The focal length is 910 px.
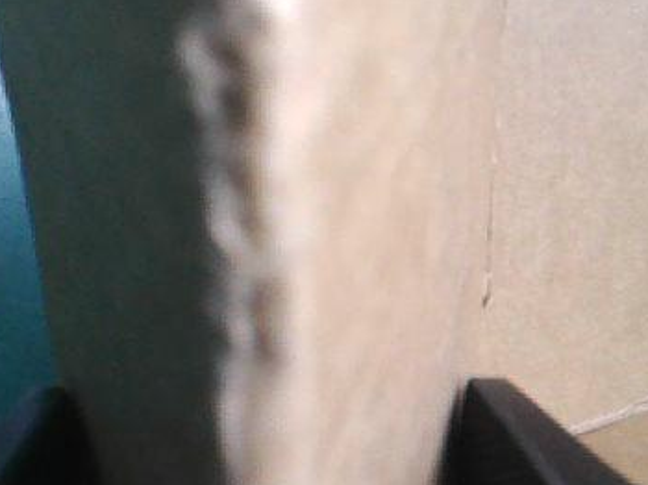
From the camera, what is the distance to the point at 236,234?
7.6cm

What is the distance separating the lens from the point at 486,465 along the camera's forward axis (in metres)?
0.108

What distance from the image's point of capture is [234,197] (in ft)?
0.246

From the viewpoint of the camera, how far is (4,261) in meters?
0.316

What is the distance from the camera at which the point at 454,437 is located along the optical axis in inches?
4.83

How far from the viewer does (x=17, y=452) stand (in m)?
0.095

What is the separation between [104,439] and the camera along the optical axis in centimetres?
10.3

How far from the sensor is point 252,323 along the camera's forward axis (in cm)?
7.9

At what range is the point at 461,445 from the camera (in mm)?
118
